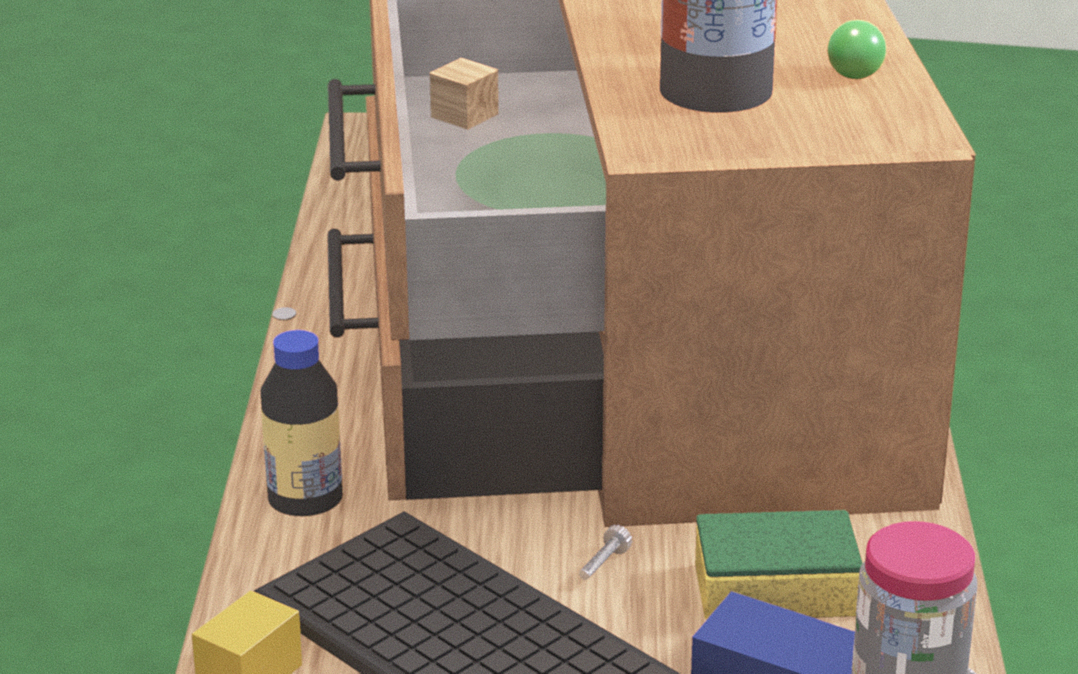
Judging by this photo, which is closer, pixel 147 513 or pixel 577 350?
pixel 577 350

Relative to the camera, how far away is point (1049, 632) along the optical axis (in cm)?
296.8

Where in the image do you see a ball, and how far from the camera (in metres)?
(856, 50), 1.572 metres

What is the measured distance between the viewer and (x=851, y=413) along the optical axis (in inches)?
61.84

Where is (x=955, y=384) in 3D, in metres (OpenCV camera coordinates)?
(0.617, 0.071, 3.500)

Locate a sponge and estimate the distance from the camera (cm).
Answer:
(780,560), 149.3 cm

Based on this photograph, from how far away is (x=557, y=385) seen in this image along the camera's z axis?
1.57m

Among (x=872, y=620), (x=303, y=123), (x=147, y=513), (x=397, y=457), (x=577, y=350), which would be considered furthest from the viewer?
(x=303, y=123)

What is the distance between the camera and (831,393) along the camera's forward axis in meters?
1.56

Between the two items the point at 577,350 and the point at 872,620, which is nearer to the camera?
the point at 872,620

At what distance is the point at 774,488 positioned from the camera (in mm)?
1595

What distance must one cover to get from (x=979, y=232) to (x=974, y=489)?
2.589 feet

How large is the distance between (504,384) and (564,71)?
1.433 ft

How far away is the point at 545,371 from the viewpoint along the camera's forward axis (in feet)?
5.73

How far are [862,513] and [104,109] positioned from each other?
3003mm

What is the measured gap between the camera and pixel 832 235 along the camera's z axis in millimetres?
1504

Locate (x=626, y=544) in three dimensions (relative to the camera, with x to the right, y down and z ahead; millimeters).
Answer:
(58, 137, 1562)

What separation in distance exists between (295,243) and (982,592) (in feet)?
2.30

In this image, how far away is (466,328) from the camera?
60.65 inches
